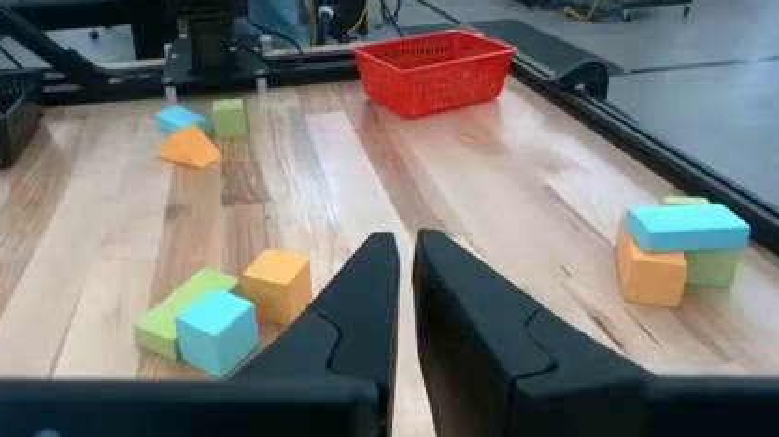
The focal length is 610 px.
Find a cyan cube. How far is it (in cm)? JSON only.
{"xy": [217, 322], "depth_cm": 31.1}
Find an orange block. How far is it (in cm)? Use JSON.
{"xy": [275, 282], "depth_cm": 34.0}
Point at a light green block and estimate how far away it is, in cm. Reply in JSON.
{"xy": [155, 335], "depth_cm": 32.6}
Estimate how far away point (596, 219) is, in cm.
44.6
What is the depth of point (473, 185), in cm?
50.1
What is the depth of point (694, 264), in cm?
36.4
